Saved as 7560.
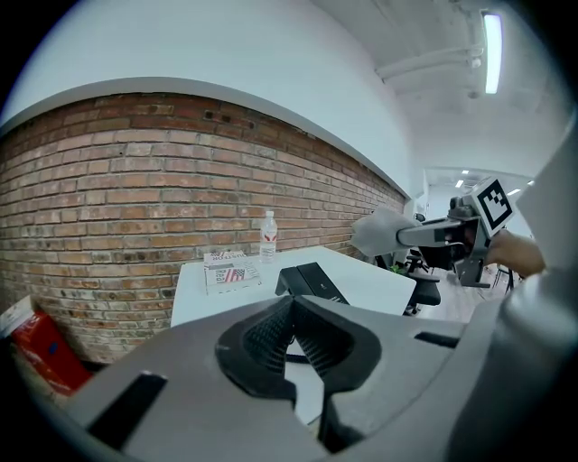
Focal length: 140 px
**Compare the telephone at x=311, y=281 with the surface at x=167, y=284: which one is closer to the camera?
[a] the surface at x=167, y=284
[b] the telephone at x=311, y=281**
b

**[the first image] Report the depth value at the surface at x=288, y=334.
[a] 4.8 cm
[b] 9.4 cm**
b

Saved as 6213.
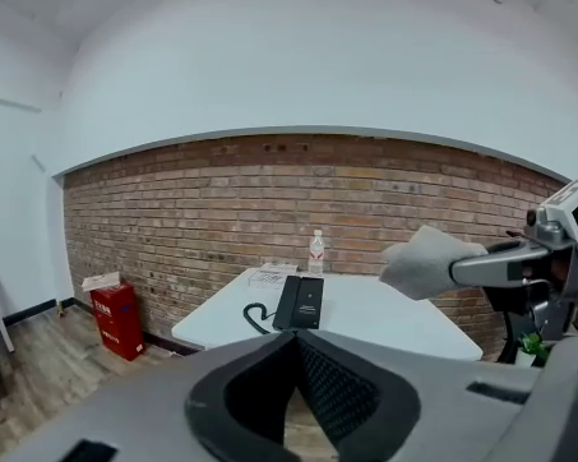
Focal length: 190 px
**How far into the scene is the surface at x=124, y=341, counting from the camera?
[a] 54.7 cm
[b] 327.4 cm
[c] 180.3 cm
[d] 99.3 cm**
d

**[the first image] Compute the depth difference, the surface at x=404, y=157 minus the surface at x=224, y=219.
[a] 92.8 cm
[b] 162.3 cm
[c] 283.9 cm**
a

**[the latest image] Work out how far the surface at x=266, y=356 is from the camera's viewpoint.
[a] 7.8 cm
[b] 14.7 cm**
a

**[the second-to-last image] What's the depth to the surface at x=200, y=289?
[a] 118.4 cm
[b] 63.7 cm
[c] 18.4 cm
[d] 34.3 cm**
d

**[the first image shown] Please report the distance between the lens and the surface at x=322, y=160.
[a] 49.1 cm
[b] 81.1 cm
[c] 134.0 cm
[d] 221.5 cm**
b

